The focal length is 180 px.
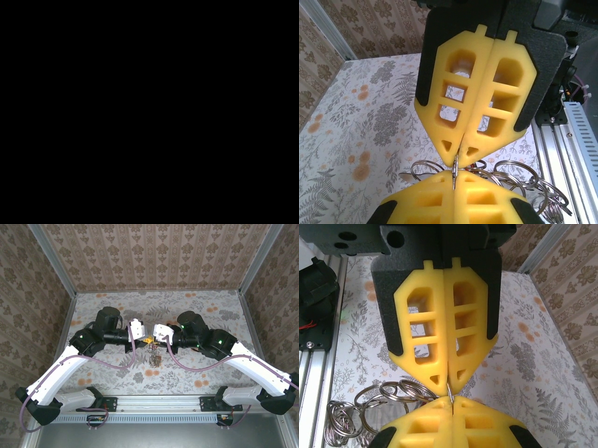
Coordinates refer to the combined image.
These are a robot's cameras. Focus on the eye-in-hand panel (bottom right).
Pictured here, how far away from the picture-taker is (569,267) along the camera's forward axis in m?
0.67

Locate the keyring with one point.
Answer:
(396, 389)

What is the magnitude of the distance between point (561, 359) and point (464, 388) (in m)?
0.37

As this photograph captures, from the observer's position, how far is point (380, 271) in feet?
0.21

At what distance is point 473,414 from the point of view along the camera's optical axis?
0.233 ft

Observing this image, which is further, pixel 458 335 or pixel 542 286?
pixel 542 286

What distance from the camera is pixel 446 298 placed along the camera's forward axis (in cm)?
7.5

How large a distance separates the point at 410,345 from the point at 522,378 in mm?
504

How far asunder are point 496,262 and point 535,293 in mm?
757

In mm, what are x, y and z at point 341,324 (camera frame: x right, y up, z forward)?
(-260, 26, 436)

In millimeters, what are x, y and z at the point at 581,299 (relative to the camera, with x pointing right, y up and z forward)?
(461, 129, 630)

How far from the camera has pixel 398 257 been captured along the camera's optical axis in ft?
0.22

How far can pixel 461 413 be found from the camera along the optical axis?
0.07 metres

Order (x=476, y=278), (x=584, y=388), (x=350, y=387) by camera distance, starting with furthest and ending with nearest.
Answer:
(x=584, y=388), (x=350, y=387), (x=476, y=278)

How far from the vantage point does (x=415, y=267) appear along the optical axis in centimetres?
6.8

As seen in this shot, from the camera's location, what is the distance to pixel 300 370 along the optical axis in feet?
1.19

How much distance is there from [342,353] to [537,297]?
0.70 meters

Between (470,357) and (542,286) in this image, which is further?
(542,286)
